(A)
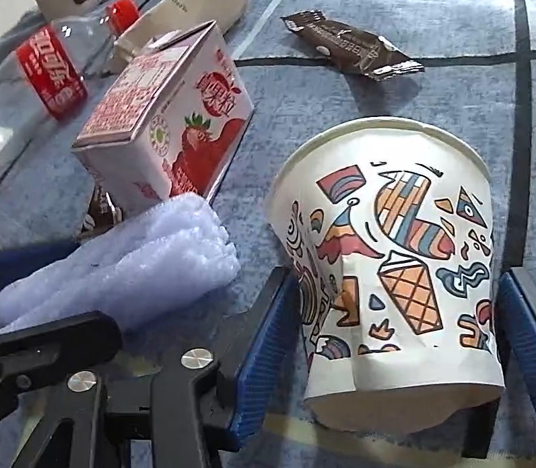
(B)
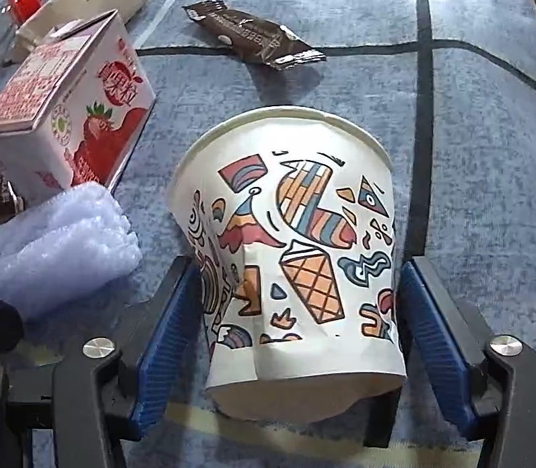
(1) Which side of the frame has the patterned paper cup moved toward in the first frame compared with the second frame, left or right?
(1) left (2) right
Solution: 2
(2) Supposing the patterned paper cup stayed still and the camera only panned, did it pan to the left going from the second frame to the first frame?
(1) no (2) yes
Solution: 2
